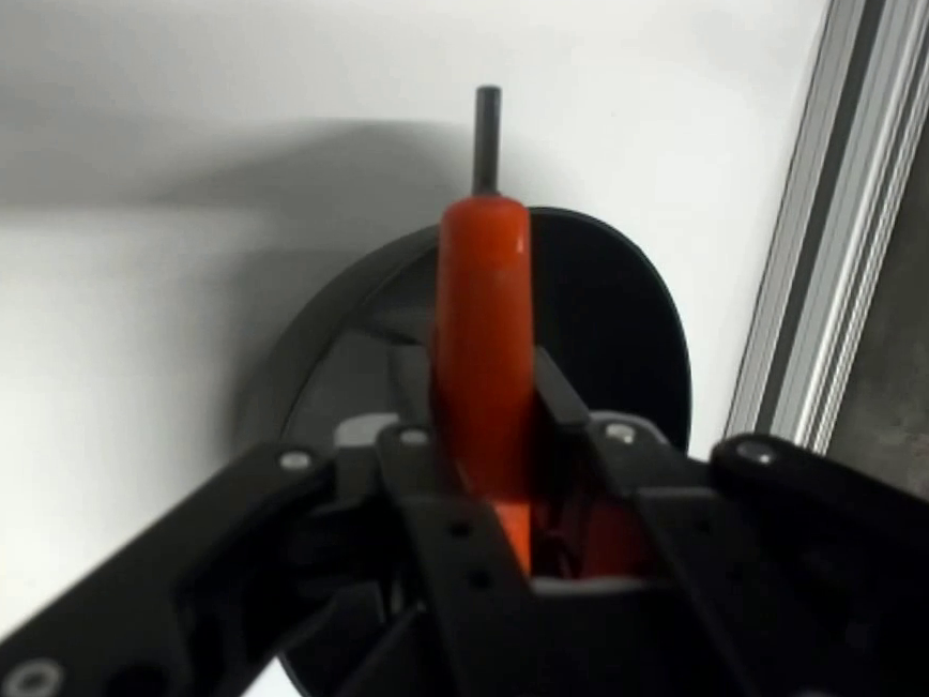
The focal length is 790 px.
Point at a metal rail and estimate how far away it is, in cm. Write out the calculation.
Pixel: (831, 212)
Opposite edges: (782, 198), (892, 231)
Size in pixels = sqrt((892 - 782)^2 + (231 - 198)^2) = 115 px
Actual size: about 6.5 cm
Depth = focal length * actual size / size in pixels = 790 * 6.5 / 115 = 44.7 cm
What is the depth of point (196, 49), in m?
0.255
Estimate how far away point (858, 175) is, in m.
0.418
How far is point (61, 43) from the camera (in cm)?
23.4
